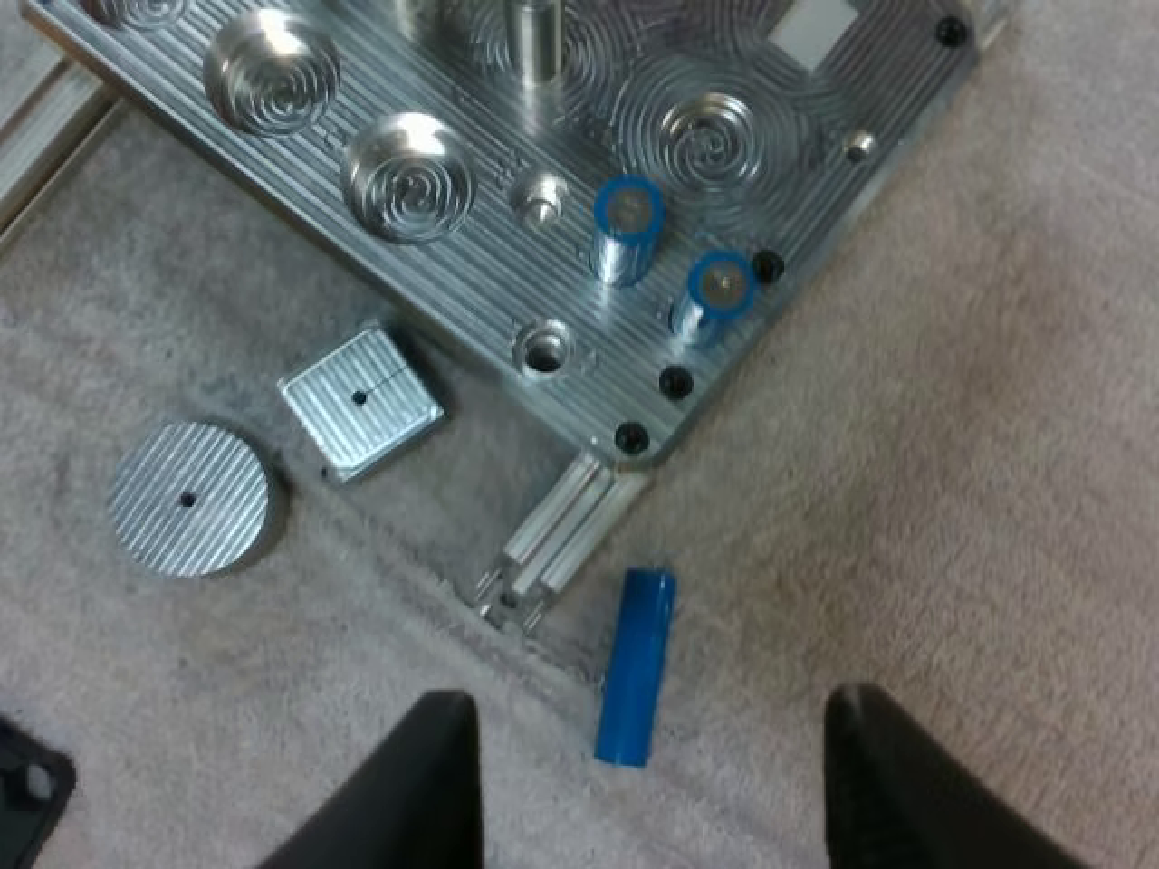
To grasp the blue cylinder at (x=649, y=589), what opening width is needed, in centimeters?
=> About 1.8 cm.
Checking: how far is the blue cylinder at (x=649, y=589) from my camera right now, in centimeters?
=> Roughly 37.1 cm.
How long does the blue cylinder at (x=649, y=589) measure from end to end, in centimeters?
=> I'd say 6.4 cm.
